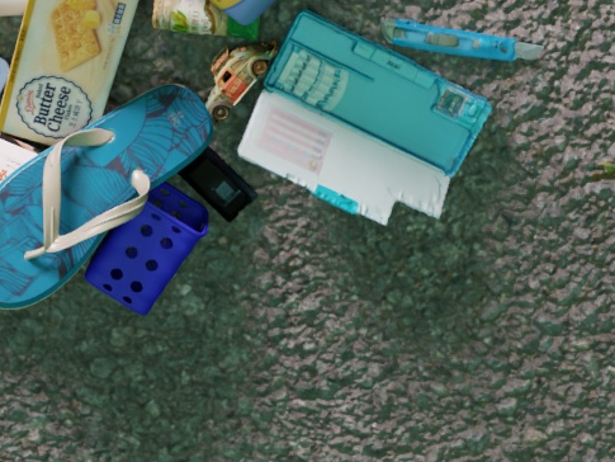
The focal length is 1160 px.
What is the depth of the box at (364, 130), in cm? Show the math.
Edges: (263, 79), (457, 173)
Real size parallel to the image plane: about 22.5 cm
Size in the image = sqrt((457 - 263)^2 + (173 - 79)^2) = 216 px
Depth = focal length * real size / size in the image = 1160 * 22.5 / 216 = 120.8 cm
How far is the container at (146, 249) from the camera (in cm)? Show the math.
Edges: (185, 193), (110, 297)
Real size parallel to the image plane: about 13.7 cm
Size in the image = sqrt((185 - 110)^2 + (297 - 193)^2) = 128 px
Depth = focal length * real size / size in the image = 1160 * 13.7 / 128 = 124.2 cm
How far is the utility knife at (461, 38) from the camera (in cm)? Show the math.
Edges: (381, 29), (540, 57)
Real size parallel to the image plane: about 17.0 cm
Size in the image = sqrt((540 - 381)^2 + (57 - 29)^2) = 161 px
Depth = focal length * real size / size in the image = 1160 * 17.0 / 161 = 122.5 cm
